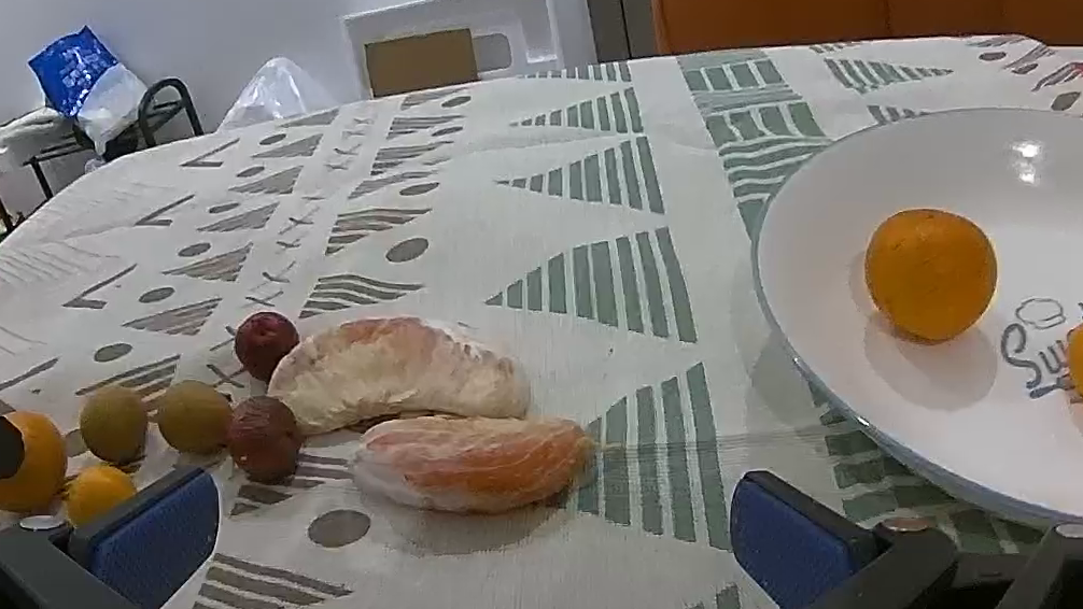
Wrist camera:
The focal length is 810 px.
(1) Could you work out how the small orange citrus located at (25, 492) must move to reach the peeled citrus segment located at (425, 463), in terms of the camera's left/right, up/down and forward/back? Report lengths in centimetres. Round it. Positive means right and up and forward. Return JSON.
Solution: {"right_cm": 14, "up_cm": 2, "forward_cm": -3}
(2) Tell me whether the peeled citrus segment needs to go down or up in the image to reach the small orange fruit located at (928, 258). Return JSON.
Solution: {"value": "up"}
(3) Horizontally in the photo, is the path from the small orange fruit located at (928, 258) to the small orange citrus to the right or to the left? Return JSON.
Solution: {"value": "left"}
